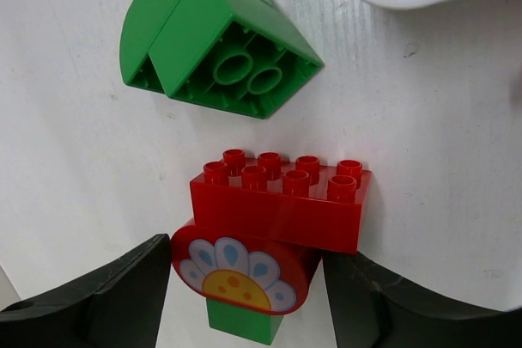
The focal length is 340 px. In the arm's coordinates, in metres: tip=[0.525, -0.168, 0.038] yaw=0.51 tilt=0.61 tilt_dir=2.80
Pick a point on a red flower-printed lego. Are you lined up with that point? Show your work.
Red flower-printed lego: at (239, 270)
Spot straight below the gripper: (246, 242)
Gap right in the image ≈ 0.010 m (measured parallel to the ground, though from here the point appears left of the landing spot)
Gap up in the image ≈ 0.003 m
Image right, in the arm's axes = (cos(yaw), sin(yaw)) = (cos(0.51), sin(0.51)) = (0.873, 0.488)
Image up, in the arm's axes = (-sin(yaw), cos(yaw)) = (-0.488, 0.873)
Move = gap right × image right + gap up × image up = 0.010 × (0.873, 0.488) + 0.003 × (-0.488, 0.873) = (0.007, 0.007) m
Goal = tip + move = (0.525, -0.168) + (0.007, 0.007) = (0.532, -0.161) m
Distance to move = √(0.007² + 0.007²) = 0.010 m
Lined up (within 0.02 m)? 0.010 < 0.02, so yes
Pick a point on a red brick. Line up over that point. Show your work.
Red brick: at (282, 205)
Spot straight below the gripper: (246, 242)
Gap right in the image ≈ 0.026 m
Gap up in the image ≈ 0.032 m
Image right, in the arm's axes = (cos(yaw), sin(yaw)) = (cos(0.51), sin(0.51)) = (0.873, 0.488)
Image up, in the arm's axes = (-sin(yaw), cos(yaw)) = (-0.488, 0.873)
Move = gap right × image right + gap up × image up = 0.026 × (0.873, 0.488) + 0.032 × (-0.488, 0.873) = (0.007, 0.041) m
Goal = tip + move = (0.525, -0.168) + (0.007, 0.041) = (0.532, -0.127) m
Distance to move = √(0.007² + 0.041²) = 0.042 m
Lined up before the move (within 0.02 m)? 0.042 ≥ 0.02, so no
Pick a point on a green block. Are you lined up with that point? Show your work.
Green block: at (244, 323)
Spot straight below the gripper: (246, 242)
Gap right in the image ≈ 0.009 m
Gap up in the image ≈ -0.027 m
Image right, in the arm's axes = (cos(yaw), sin(yaw)) = (cos(0.51), sin(0.51)) = (0.873, 0.488)
Image up, in the arm's axes = (-sin(yaw), cos(yaw)) = (-0.488, 0.873)
Move = gap right × image right + gap up × image up = 0.009 × (0.873, 0.488) + (-0.027) × (-0.488, 0.873) = (0.021, -0.019) m
Goal = tip + move = (0.525, -0.168) + (0.021, -0.019) = (0.546, -0.187) m
Distance to move = √(0.021² + (-0.019)²) = 0.028 m
Lined up (within 0.02 m)? 0.028 ≥ 0.02, so no
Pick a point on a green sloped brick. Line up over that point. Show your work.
Green sloped brick: at (218, 51)
Spot straight below the gripper: (246, 242)
Gap right in the image ≈ 0.005 m (measured parallel to the ground, though from here the point appears left of the landing spot)
Gap up in the image ≈ 0.077 m
Image right, in the arm's axes = (cos(yaw), sin(yaw)) = (cos(0.51), sin(0.51)) = (0.873, 0.488)
Image up, in the arm's axes = (-sin(yaw), cos(yaw)) = (-0.488, 0.873)
Move = gap right × image right + gap up × image up = 0.005 × (0.873, 0.488) + 0.077 × (-0.488, 0.873) = (-0.033, 0.070) m
Goal = tip + move = (0.525, -0.168) + (-0.033, 0.070) = (0.492, -0.098) m
Distance to move = √((-0.033)² + 0.070²) = 0.077 m
Lined up before the move (within 0.02 m)? 0.077 ≥ 0.02, so no
